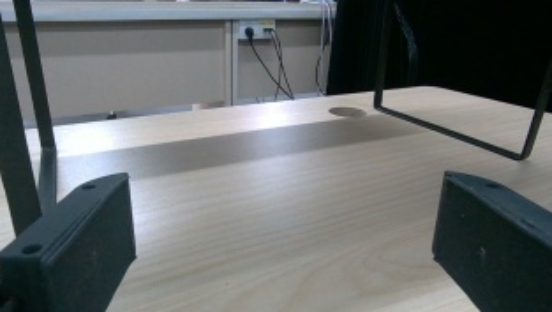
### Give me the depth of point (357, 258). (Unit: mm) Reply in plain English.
Somewhere near 222 millimetres.

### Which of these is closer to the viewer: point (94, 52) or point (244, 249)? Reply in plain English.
Point (244, 249) is nearer the lens.

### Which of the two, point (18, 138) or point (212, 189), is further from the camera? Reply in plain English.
Point (212, 189) is further.

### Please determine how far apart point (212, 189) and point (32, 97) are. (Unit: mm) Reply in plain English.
Around 195 millimetres.

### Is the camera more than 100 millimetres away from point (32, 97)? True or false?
true

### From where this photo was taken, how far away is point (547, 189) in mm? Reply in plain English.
About 323 millimetres.

